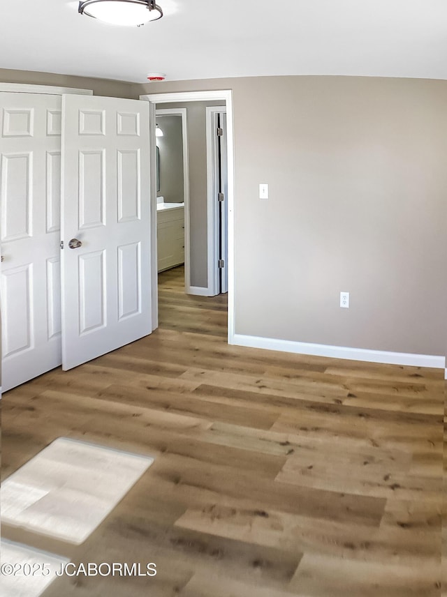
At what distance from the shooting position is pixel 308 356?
4824mm

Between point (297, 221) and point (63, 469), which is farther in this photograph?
point (297, 221)

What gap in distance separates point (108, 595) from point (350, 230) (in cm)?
312

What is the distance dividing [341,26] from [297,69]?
146 centimetres

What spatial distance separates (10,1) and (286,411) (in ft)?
8.50

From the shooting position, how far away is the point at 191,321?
227 inches

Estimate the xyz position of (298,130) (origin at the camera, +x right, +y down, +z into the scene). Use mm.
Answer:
(550, -1230, 4605)

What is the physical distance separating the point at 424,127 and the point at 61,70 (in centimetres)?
247

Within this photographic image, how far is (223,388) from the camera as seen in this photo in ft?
13.7

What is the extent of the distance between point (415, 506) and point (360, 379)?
1.59 m

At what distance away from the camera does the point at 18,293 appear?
409cm

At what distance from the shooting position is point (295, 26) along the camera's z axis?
113 inches

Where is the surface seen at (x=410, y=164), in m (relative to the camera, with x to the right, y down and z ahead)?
(1.30, -0.93, 4.37)

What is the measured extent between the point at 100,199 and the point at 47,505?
8.00 ft

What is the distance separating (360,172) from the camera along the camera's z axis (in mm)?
4496

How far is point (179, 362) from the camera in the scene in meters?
4.68

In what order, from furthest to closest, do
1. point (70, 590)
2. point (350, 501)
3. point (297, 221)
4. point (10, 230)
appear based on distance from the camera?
point (297, 221), point (10, 230), point (350, 501), point (70, 590)

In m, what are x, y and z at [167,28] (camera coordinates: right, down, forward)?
(-0.27, -1.29, 3.00)

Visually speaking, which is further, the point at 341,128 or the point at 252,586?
the point at 341,128

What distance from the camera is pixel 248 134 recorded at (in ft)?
15.6

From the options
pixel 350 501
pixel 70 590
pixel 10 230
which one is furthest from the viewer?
pixel 10 230

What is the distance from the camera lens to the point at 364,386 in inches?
166

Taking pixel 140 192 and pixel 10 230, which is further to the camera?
pixel 140 192
